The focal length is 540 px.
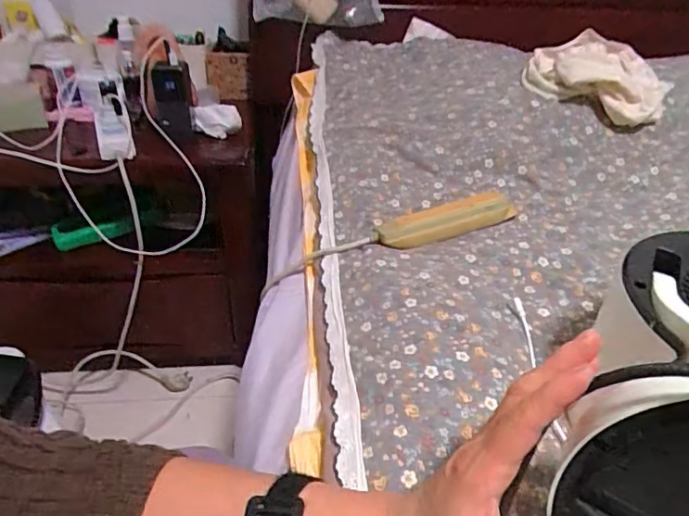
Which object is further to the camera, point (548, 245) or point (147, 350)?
point (147, 350)

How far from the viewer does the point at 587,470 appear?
288 millimetres

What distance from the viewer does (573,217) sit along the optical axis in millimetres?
704

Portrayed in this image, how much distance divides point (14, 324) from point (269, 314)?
0.676 m

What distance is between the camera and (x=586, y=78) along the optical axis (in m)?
0.769

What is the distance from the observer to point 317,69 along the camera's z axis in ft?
3.414

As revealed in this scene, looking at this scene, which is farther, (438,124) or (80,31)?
(80,31)

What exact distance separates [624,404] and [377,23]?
3.062 feet

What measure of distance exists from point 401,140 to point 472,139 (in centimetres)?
10.6

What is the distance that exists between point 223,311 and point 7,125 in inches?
20.43

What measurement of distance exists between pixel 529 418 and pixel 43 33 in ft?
4.062

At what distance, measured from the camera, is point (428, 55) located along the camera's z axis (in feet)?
3.205

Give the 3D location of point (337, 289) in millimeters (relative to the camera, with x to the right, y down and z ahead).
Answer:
(-8, 36, 619)

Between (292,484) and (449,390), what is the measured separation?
15.7 cm

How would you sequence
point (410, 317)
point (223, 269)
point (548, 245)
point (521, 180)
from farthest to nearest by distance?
point (223, 269) > point (521, 180) > point (548, 245) > point (410, 317)

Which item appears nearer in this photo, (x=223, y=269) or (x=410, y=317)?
(x=410, y=317)

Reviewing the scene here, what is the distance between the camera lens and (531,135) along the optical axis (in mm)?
775

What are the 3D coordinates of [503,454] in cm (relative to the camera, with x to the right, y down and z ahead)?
(8.2, 10.1, 27.6)

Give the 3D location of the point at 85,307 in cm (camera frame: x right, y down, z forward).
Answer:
(-51.6, 9.8, 108.9)

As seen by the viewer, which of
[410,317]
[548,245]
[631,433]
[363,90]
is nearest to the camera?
[631,433]

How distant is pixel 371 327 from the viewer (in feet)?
1.780

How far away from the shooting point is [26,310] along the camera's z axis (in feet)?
3.499

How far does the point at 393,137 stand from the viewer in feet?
2.680
